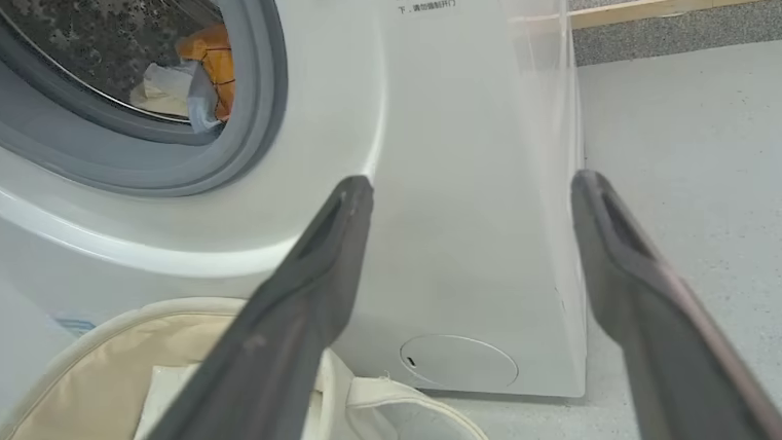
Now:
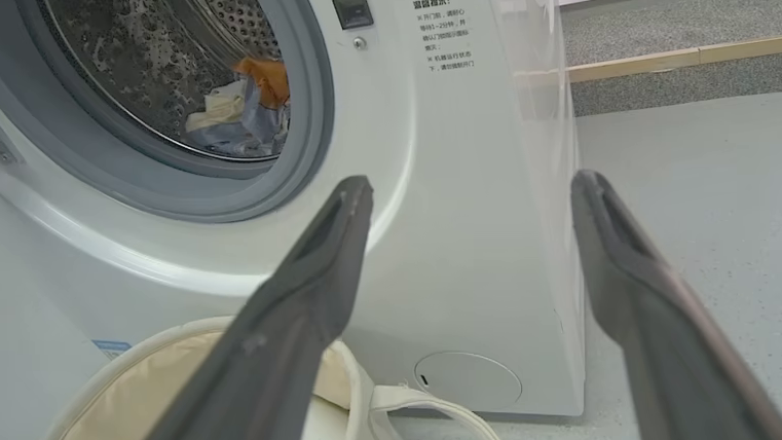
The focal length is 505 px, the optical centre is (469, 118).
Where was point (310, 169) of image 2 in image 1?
[267, 133]
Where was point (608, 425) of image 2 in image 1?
[612, 405]
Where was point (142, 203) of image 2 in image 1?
[82, 174]
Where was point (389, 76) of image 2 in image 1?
[351, 21]
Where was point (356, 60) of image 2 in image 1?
[307, 0]
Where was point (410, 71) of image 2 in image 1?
[375, 14]
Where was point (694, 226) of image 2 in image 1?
[704, 185]
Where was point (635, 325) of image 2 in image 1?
on the gripper
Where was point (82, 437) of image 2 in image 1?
[36, 430]
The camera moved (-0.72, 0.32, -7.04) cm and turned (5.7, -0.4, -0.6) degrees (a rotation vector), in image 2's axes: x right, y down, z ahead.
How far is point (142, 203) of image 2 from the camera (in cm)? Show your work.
In image 1: (82, 174)
Lens distortion: too large to triangulate
Estimated depth ≈ 48.0 cm
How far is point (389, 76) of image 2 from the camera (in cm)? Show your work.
In image 1: (351, 21)
Lens distortion: small
Corrected for the turn = (351, 21) rotated by (-5.7, 0.4, 0.6) degrees = (357, 71)
Shift in x = 357 - 389 = -32 px
Pixels from centre = 357 - 469 = -112 px
Depth = (focal length · move right - pixels from centre · move ahead) / shift = (505 · (-0.72) - (-112) · (-7.04)) / (-32) = (-363.6 - 788.48) / (-32) = -1152.08 / (-32) = 36.0 cm
